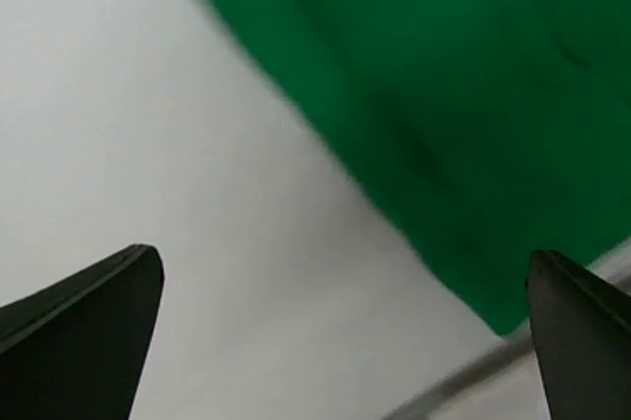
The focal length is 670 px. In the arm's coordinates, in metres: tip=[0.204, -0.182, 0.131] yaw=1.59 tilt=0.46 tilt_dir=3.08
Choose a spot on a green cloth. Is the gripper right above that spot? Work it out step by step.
Green cloth: pixel (547, 0)
Going straight down, the gripper lands at: (340, 105)
Gap right in the picture ~ 0.076 m
Gap up in the picture ~ 0.040 m
Picture right, in the arm's axes = (cos(yaw), sin(yaw)) = (cos(1.59), sin(1.59)) = (-0.019, 1.000)
Picture up, in the arm's axes = (-sin(yaw), cos(yaw)) = (-1.000, -0.019)
Move = gap right * picture right + gap up * picture up = 0.076 * (-0.019, 1.000) + 0.040 * (-1.000, -0.019) = (-0.041, 0.075) m
Target = tip + move = (0.204, -0.182) + (-0.041, 0.075) = (0.163, -0.107) m
Distance to move = sqrt((-0.041)**2 + 0.075**2) = 0.085 m
Lined up (within 0.02 m)? 0.085 >= 0.02, so no
